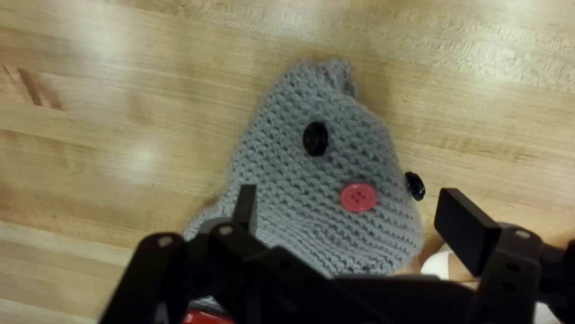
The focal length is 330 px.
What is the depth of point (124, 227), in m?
0.292
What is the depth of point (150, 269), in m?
0.092
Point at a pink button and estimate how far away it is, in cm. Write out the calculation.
Position in the image: (358, 196)
Edges: (340, 197), (376, 197)
Apparent span = 376 − 340 = 36 px
Actual span ≈ 1.9 cm
Distance from the camera = focal length × actual span ÷ apparent span = 330 × 1.9 ÷ 36 = 17.4 cm
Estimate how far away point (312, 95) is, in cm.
17.2
